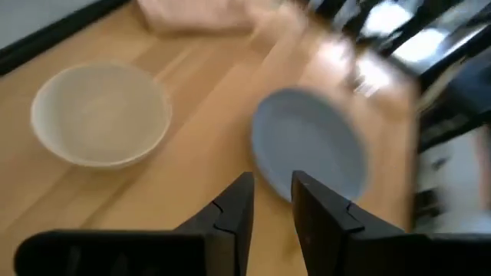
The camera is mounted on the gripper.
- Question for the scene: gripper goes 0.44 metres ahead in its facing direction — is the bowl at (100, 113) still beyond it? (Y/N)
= N
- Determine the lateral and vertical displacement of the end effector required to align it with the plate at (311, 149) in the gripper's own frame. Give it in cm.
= right 11.7 and down 13.1
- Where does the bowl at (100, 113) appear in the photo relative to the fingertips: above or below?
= above
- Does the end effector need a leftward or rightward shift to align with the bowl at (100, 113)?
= left
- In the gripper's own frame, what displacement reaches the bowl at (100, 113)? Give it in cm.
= left 23.3, down 3.3 and forward 26.7
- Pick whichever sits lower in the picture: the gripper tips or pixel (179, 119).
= the gripper tips
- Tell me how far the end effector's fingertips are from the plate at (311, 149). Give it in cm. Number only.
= 40.4
